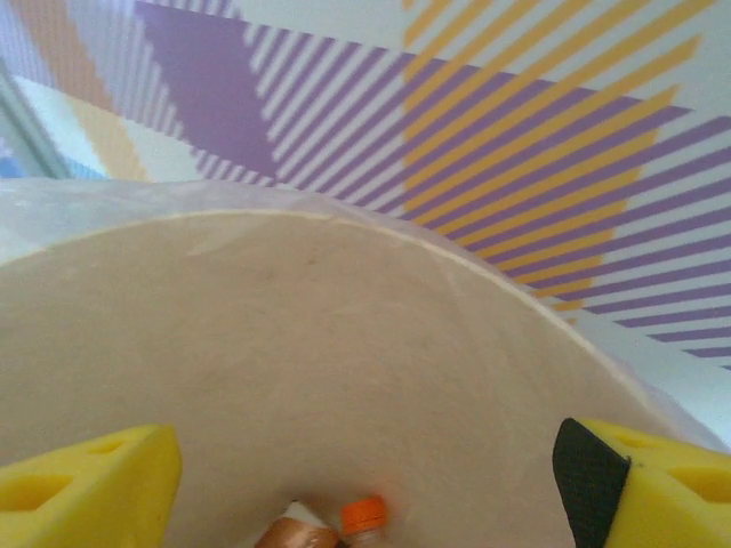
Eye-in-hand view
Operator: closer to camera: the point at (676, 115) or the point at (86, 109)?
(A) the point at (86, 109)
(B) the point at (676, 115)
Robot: B
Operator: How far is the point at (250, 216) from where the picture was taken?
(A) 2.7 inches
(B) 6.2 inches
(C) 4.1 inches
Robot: B
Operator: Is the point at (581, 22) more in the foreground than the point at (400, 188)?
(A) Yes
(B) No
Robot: A
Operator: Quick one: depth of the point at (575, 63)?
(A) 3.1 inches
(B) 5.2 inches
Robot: B
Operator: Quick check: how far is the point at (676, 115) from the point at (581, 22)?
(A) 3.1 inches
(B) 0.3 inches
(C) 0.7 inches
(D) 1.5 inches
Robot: D
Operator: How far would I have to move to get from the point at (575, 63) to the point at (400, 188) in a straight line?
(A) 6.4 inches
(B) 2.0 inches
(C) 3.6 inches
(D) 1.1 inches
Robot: C
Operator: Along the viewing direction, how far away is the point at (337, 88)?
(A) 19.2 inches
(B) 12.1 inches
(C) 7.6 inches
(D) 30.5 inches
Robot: C
